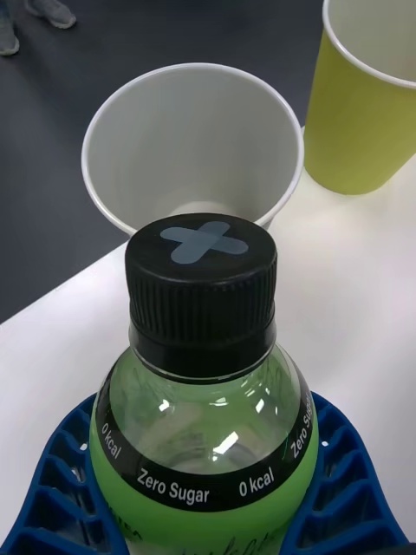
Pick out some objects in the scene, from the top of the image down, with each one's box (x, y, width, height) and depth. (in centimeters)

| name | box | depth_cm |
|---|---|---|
| yellow-green paper cup | [304, 0, 112, 194] | 40.6 |
| white paper cup | [81, 63, 223, 171] | 43.0 |

